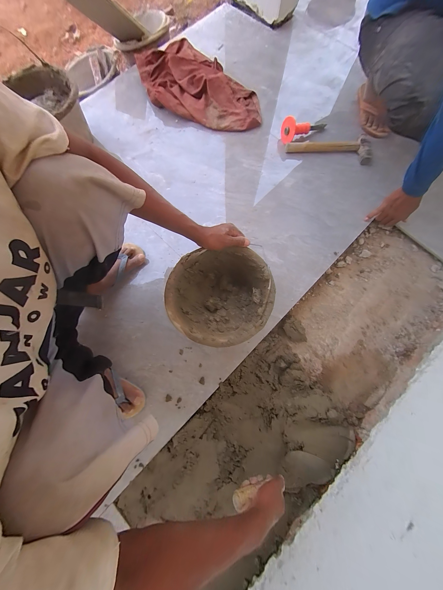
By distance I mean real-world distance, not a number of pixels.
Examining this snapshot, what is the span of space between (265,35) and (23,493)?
1.625 metres

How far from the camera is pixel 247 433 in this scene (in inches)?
21.84

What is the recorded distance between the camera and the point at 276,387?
0.579 metres

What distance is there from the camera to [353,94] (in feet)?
2.724

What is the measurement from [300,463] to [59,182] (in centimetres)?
76.6

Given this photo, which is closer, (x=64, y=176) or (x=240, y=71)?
(x=64, y=176)

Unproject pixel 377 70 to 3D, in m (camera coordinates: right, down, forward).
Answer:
(0.464, -0.670, 0.579)

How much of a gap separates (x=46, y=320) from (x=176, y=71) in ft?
3.654

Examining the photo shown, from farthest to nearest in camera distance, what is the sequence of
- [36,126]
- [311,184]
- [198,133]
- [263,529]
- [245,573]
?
[198,133] → [311,184] → [245,573] → [263,529] → [36,126]

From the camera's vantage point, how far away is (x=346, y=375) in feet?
2.029

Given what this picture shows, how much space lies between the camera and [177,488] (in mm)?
531

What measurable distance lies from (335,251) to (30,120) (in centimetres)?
74.4

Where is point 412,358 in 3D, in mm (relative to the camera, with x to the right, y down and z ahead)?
(602, 199, 612)

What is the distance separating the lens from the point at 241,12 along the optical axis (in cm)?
94.5

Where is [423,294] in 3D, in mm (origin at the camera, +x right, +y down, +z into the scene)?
(687, -3, 661)

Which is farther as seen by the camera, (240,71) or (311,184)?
(240,71)

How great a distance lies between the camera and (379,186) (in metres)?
0.706

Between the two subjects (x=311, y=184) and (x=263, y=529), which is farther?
(x=311, y=184)

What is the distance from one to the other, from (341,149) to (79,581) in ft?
3.738

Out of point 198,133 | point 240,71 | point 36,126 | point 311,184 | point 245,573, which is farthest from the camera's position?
point 240,71

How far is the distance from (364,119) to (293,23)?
25.48 inches

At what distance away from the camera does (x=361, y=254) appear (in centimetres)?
70.1

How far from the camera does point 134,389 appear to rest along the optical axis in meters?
0.562
